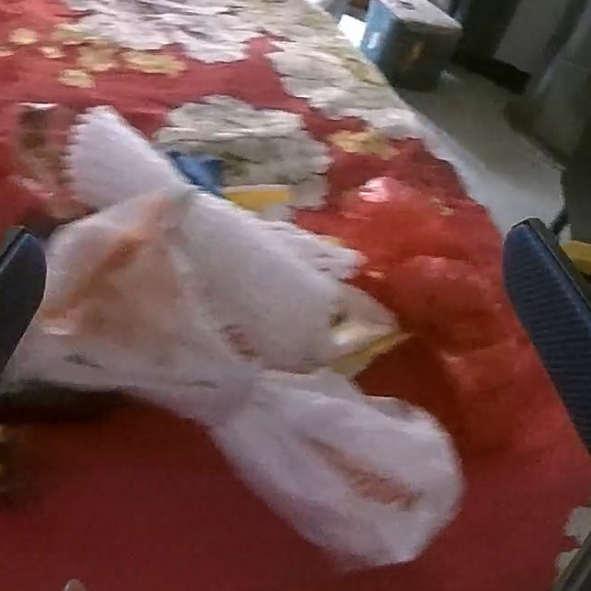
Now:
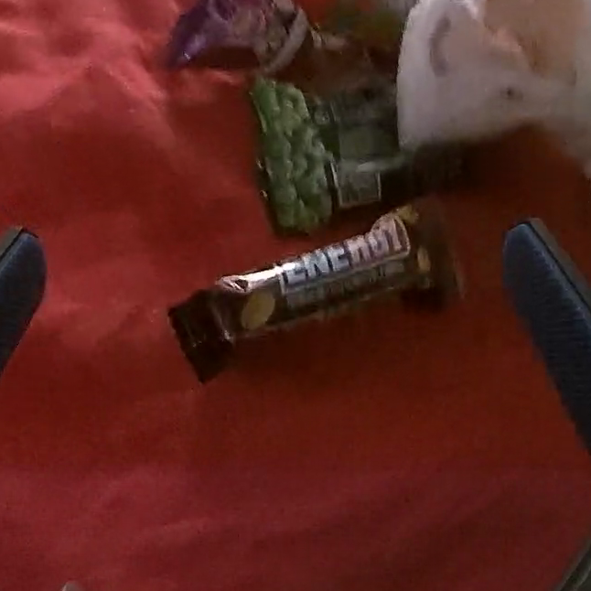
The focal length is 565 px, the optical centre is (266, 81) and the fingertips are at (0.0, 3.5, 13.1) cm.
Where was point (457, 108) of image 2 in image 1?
[48, 361]
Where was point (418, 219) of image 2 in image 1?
[8, 439]
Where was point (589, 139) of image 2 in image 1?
[201, 411]
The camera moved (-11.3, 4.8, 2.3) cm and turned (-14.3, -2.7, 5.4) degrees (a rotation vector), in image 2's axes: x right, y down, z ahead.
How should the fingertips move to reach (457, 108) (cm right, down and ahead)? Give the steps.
Match in image 1: (48, 361)
Lens distortion: too large to triangulate
Depth ≈ 15.0 cm
Right of the camera ≈ 5.3 cm
Down from the camera ≈ 0.8 cm
From the fingertips = (right, down, depth) - fingertips = (5.3, 0.8, 15.0) - (0.0, 3.5, 13.1) = (5.3, -2.7, 1.9) cm
Is that point where the fingertips would close? no
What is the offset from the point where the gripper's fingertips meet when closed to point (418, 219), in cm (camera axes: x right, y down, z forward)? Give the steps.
Match in image 1: (8, 439)
Lens distortion: too large to triangulate
Depth ≈ 14.8 cm
Right of the camera ≈ 4.2 cm
Down from the camera ≈ 3.8 cm
From the fingertips = (right, down, depth) - fingertips = (4.2, 3.8, 14.8) - (0.0, 3.5, 13.1) = (4.2, 0.3, 1.7) cm
Is that point where the fingertips would close? no
